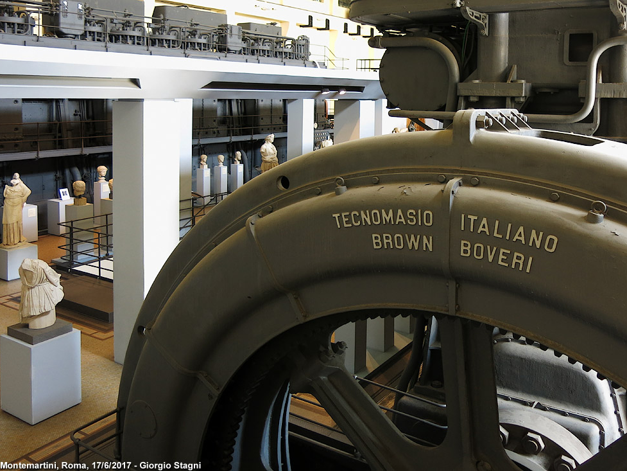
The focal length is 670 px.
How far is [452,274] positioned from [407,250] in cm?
15

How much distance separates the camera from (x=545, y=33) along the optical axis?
12.3 ft

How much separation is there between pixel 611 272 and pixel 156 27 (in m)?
13.5

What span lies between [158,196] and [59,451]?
3.42m

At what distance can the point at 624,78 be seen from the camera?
3.66 m

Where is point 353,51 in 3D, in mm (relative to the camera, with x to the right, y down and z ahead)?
(1756, -8128, 29593)

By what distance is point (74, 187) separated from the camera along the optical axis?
13.9 metres

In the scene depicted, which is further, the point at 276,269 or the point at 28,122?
the point at 28,122

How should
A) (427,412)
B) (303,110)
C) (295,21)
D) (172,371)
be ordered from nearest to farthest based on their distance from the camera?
(172,371), (427,412), (303,110), (295,21)

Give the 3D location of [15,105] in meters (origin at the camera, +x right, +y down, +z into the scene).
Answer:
(-6.39, -2.78, 14.39)

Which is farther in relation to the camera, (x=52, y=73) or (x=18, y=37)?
(x=18, y=37)

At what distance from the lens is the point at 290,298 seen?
89.4 inches

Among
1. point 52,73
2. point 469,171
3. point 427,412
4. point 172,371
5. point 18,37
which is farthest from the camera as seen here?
point 18,37

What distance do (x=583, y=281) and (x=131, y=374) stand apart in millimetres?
2011

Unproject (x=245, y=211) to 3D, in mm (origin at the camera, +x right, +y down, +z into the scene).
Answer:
(-249, -87, 2457)

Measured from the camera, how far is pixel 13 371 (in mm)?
7060

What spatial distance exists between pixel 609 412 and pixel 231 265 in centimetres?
200

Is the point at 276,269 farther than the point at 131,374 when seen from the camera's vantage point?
No

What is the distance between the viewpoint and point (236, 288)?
7.73 feet

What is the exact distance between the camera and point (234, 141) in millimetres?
20845

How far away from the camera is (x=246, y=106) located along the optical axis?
21173 millimetres

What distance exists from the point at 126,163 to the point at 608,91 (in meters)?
5.78

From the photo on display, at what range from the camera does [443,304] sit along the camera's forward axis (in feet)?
6.51
